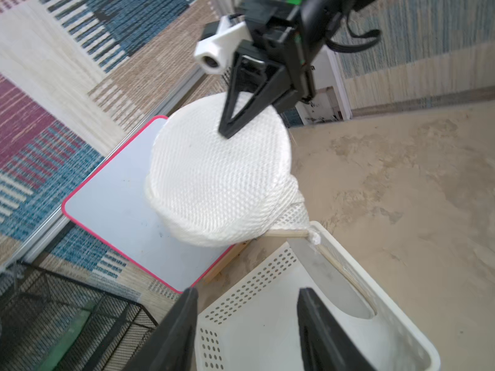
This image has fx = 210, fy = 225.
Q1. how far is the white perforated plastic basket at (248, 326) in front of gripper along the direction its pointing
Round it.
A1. approx. 0.21 metres

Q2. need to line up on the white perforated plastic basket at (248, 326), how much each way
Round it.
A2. 0.00 metres left and 0.38 metres down

